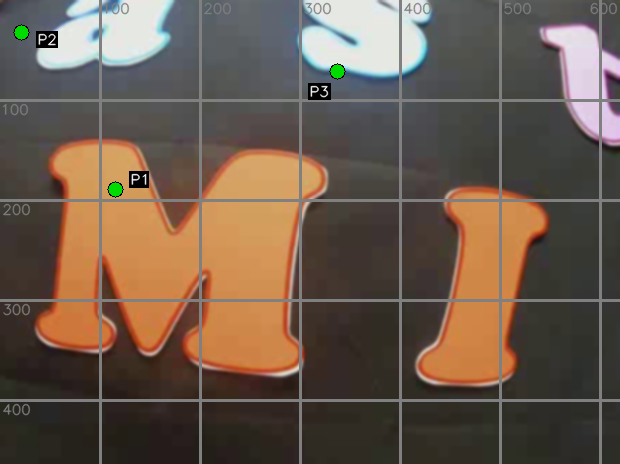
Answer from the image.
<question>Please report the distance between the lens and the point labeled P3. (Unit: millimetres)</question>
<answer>592 millimetres.</answer>
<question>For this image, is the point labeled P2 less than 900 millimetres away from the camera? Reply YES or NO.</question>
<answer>YES.</answer>
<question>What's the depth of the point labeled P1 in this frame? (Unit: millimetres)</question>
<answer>546 millimetres.</answer>
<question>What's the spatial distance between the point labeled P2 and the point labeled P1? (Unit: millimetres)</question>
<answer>401 millimetres.</answer>
